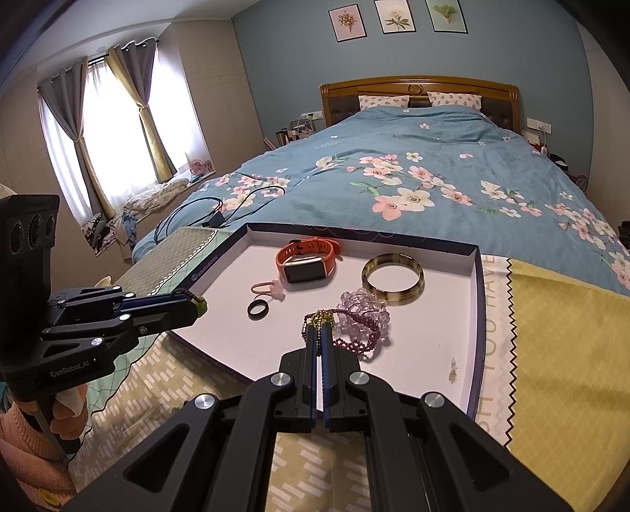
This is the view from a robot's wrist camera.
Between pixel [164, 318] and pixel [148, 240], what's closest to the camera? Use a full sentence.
Comparing pixel [164, 318] and pixel [148, 240], the smaller distance from the camera belongs to pixel [164, 318].
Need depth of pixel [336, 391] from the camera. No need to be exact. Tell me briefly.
The depth at pixel [336, 391] is 8 centimeters.
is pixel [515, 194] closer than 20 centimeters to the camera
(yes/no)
No
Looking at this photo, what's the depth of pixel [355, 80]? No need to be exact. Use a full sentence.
The estimated depth of pixel [355, 80] from the camera is 164 centimeters.
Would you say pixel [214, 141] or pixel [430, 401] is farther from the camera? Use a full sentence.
Checking pixel [214, 141] against pixel [430, 401], the farther from the camera turns out to be pixel [214, 141].
